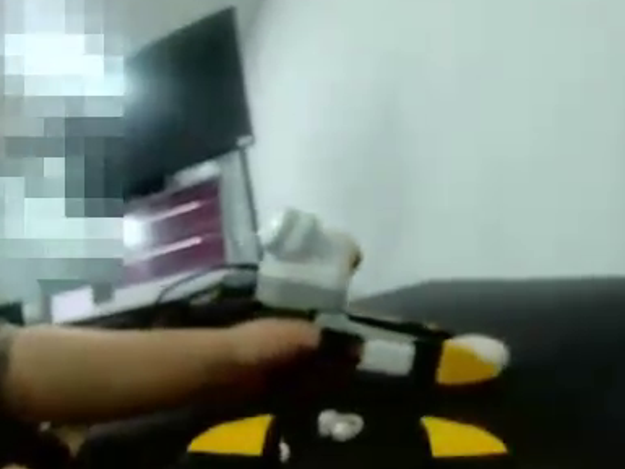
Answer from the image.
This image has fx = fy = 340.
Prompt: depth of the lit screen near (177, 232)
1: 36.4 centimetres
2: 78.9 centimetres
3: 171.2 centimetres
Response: 2

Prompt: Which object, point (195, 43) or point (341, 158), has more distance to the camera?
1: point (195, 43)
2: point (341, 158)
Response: 2

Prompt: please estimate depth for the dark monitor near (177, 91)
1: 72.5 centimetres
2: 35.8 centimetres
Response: 1

